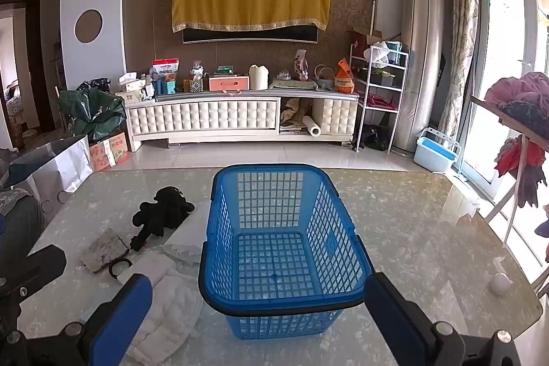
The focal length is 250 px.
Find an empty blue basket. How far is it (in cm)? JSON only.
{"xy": [281, 246], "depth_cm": 43.3}
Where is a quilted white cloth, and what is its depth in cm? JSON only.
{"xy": [163, 316], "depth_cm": 30.5}
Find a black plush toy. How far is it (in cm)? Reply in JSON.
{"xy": [160, 216], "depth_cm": 44.5}
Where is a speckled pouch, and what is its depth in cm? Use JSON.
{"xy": [104, 249], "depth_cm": 40.9}
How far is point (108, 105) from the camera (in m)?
1.379
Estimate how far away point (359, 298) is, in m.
0.212
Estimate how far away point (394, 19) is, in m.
1.431
